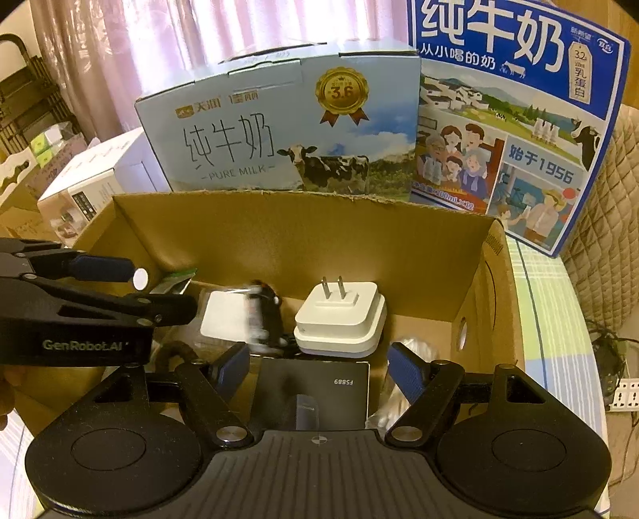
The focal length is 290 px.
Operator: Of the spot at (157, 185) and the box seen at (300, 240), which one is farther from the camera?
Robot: spot at (157, 185)
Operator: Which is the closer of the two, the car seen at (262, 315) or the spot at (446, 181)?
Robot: car seen at (262, 315)
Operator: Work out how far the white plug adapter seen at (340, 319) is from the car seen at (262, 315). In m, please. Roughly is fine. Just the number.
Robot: 0.08
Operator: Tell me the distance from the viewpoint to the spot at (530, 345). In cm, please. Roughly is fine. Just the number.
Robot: 23
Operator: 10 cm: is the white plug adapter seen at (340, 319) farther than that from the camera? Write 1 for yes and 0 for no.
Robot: 1
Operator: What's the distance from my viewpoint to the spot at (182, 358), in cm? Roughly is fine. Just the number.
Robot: 22
